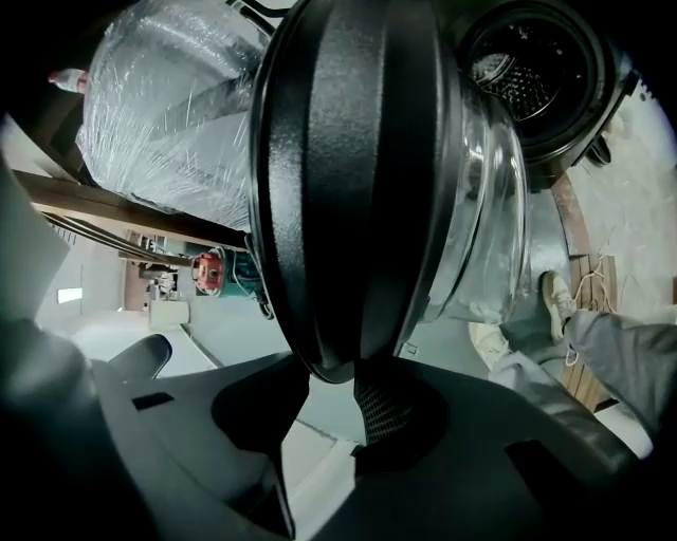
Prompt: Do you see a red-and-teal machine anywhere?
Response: yes

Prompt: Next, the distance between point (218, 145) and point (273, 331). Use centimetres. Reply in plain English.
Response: The distance from point (218, 145) to point (273, 331) is 102.0 cm.

